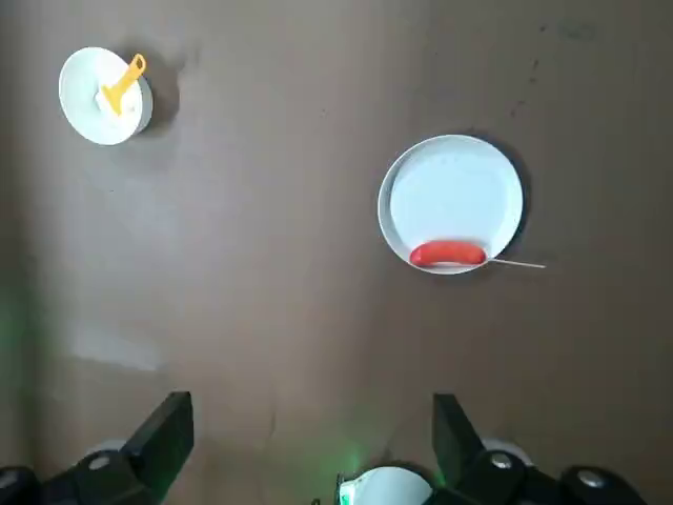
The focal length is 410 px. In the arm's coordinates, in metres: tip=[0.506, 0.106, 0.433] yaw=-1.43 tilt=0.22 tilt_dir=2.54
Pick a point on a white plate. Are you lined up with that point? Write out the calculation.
White plate: pixel (452, 188)
Where the gripper would land: (378, 210)
Gap right in the picture ≈ 0.096 m
Gap up in the picture ≈ 0.029 m
Picture right, in the arm's axes = (cos(yaw), sin(yaw)) = (cos(-1.43), sin(-1.43)) = (0.140, -0.990)
Picture up, in the arm's axes = (-sin(yaw), cos(yaw)) = (0.990, 0.140)
Move = gap right · picture right + gap up · picture up = 0.096 · (0.140, -0.990) + 0.029 · (0.990, 0.140) = (0.042, -0.091) m
Goal = tip + move = (0.506, 0.106) + (0.042, -0.091) = (0.548, 0.015) m
Distance to move = √(0.042² + (-0.091)²) = 0.100 m
Lined up (within 0.02 m)? 0.100 ≥ 0.02, so no
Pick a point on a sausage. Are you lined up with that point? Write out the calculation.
Sausage: pixel (437, 251)
Where the gripper would land: (378, 210)
Gap right in the picture ≈ 0.080 m
Gap up in the picture ≈ -0.054 m
Picture right, in the arm's axes = (cos(yaw), sin(yaw)) = (cos(-1.43), sin(-1.43)) = (0.140, -0.990)
Picture up, in the arm's axes = (-sin(yaw), cos(yaw)) = (0.990, 0.140)
Move = gap right · picture right + gap up · picture up = 0.080 · (0.140, -0.990) + (-0.054) · (0.990, 0.140) = (-0.042, -0.087) m
Goal = tip + move = (0.506, 0.106) + (-0.042, -0.087) = (0.464, 0.019) m
Distance to move = √((-0.042)² + (-0.087)²) = 0.097 m
Lined up (within 0.02 m)? 0.097 ≥ 0.02, so no
